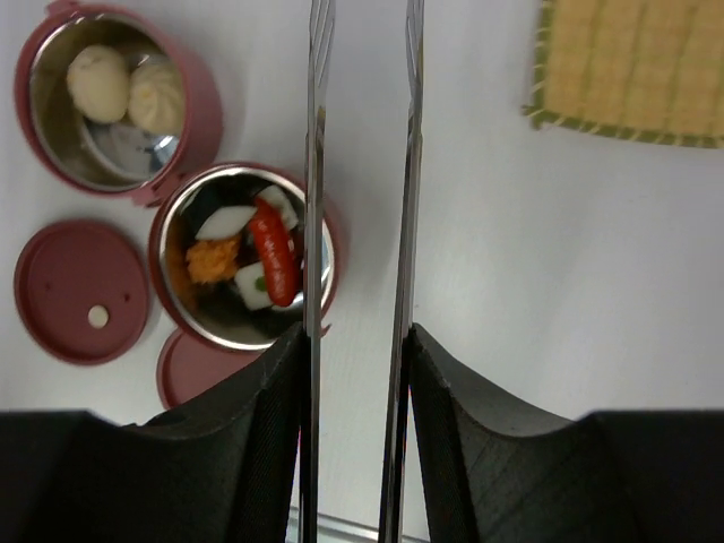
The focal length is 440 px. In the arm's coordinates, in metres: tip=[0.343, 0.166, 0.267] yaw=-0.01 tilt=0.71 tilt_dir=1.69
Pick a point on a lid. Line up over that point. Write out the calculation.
Lid: pixel (82, 287)
Spot straight below the gripper: (389, 249)
Offset right in the picture: about -0.304 m
Offset up in the picture: about -0.039 m
Picture right, in the arm's axes = (cos(yaw), sin(yaw)) = (cos(-0.01), sin(-0.01)) = (1.000, -0.010)
Picture up, in the arm's axes = (-sin(yaw), cos(yaw)) = (0.010, 1.000)
Move = offset right * picture right + offset up * picture up = -0.304 * (1.000, -0.010) + (-0.039) * (0.010, 1.000) = (-0.304, -0.036) m
New position = tip + move = (0.343, 0.166) + (-0.304, -0.036) = (0.039, 0.130) m
Length of the move = sqrt((-0.304)^2 + (-0.036)^2) = 0.306 m
Lined up to begin with (within 0.02 m)? 0.306 >= 0.02, so no
